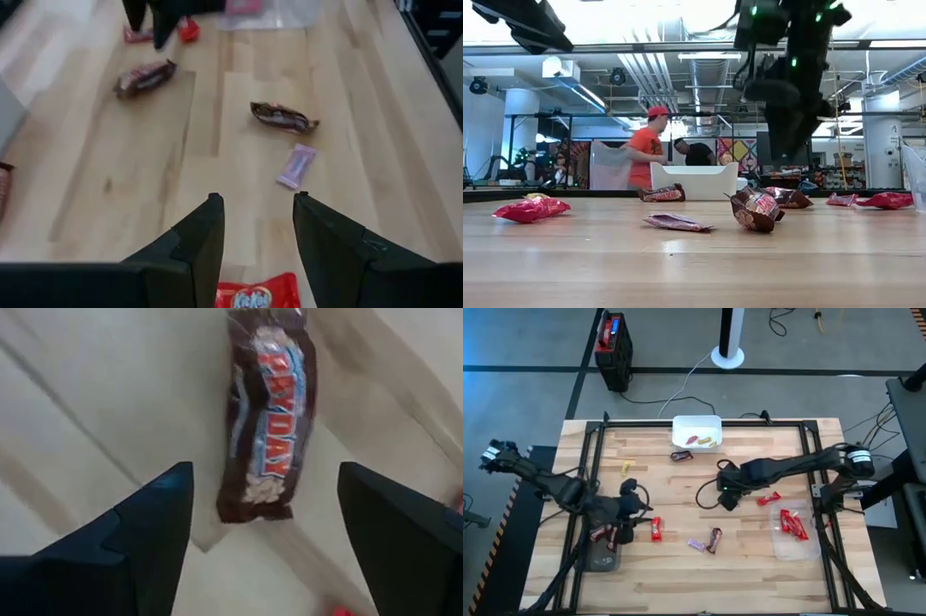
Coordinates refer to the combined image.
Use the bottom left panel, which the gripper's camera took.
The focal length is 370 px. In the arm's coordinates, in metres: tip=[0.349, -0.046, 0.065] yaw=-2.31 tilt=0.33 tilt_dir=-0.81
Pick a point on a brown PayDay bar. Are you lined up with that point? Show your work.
Brown PayDay bar: pixel (268, 413)
Where the gripper would land: (264, 463)
Gap right in the image ≈ 0.002 m
Gap up in the image ≈ 0.022 m
Image right, in the arm's axes = (cos(yaw), sin(yaw)) = (cos(-2.31), sin(-2.31)) = (-0.674, -0.739)
Image up, in the arm's axes = (-sin(yaw), cos(yaw)) = (0.739, -0.674)
Move = gap right * image right + gap up * image up = 0.002 * (-0.674, -0.739) + 0.022 * (0.739, -0.674) = (0.015, -0.016) m
Target = tip + move = (0.349, -0.046) + (0.015, -0.016) = (0.364, -0.062) m
Length of the move = sqrt(0.015^2 + (-0.016)^2) = 0.022 m
Lined up (within 0.02 m)? 0.022 >= 0.02, so no
